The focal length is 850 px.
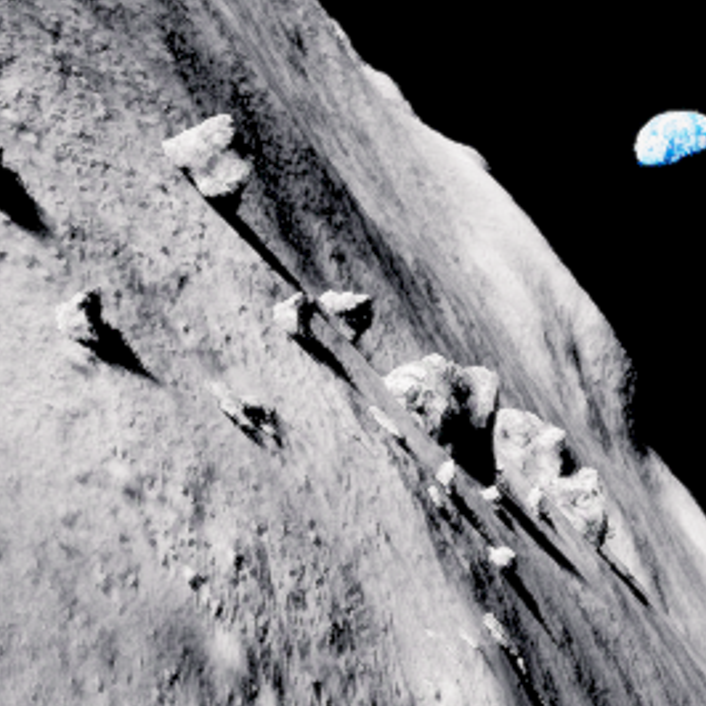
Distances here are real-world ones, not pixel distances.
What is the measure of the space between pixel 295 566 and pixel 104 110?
109 ft

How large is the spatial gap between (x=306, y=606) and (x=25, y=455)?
9476mm

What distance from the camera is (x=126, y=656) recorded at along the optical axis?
14106 mm

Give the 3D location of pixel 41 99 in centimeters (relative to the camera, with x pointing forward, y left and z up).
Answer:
(3978, 1572, 1273)

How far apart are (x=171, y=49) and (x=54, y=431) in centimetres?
6472

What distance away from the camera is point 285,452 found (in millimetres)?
30778

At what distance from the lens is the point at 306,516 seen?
27.8 metres

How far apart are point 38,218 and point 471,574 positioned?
86.0 feet

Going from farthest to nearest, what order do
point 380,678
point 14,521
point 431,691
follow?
point 431,691 → point 380,678 → point 14,521

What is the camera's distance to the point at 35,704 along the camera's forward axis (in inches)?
451

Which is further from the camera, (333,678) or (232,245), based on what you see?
(232,245)

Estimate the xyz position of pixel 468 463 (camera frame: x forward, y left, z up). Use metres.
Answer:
(69.73, -8.49, -8.17)

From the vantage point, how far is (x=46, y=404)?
61.4 ft

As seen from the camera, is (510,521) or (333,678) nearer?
(333,678)

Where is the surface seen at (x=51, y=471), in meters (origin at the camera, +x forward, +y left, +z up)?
(16.47, 5.99, -2.28)

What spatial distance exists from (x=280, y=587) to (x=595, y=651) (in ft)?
164

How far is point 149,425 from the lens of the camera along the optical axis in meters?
22.8

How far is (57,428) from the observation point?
59.7 ft

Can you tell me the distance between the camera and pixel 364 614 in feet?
85.8

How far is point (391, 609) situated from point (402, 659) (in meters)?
2.19

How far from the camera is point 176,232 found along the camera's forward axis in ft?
139

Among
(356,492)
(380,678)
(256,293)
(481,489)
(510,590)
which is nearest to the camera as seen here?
(380,678)
